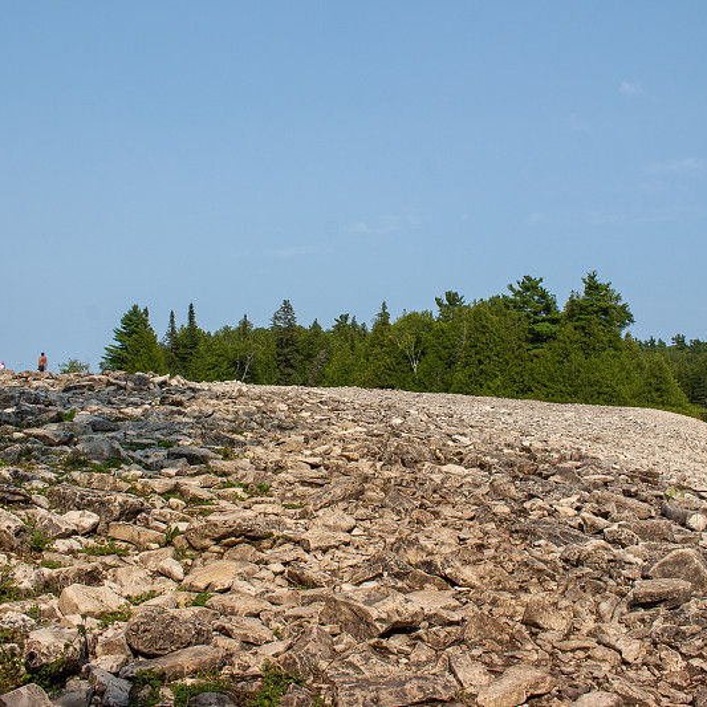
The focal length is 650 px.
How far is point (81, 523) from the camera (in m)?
6.297
